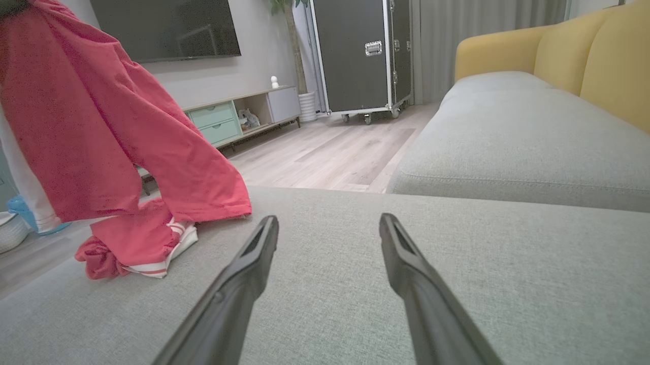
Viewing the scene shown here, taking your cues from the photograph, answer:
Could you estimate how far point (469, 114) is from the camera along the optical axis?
819mm

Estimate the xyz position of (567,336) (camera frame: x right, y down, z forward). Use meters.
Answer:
(0.159, 0.088, 0.156)

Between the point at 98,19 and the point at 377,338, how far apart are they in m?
2.426

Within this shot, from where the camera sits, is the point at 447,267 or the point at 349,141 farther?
the point at 349,141

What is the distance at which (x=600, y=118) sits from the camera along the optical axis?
2.063 ft

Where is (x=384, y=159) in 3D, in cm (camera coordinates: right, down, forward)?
(37.4, -27.7, 160.3)

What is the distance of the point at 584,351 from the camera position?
14.7 cm

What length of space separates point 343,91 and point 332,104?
0.591ft

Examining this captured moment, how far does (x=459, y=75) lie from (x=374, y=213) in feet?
8.322

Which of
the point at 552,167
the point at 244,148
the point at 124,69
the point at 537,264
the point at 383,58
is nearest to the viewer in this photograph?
the point at 537,264

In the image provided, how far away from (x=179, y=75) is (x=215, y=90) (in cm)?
36.2

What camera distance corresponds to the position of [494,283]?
0.203 metres

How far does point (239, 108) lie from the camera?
265.5 cm

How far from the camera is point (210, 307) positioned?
0.221ft

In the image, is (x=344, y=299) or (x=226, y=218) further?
(x=226, y=218)

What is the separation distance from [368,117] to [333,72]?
0.565m

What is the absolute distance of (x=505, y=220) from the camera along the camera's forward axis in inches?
11.23

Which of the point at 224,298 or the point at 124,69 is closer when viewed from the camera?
the point at 224,298

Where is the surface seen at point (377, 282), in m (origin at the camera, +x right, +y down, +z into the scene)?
(0.046, 0.072, 0.226)

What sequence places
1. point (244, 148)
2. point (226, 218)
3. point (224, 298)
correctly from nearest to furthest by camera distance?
point (224, 298)
point (226, 218)
point (244, 148)

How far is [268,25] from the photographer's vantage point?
9.445 ft

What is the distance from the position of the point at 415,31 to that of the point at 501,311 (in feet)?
11.724

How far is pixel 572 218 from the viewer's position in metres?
0.275
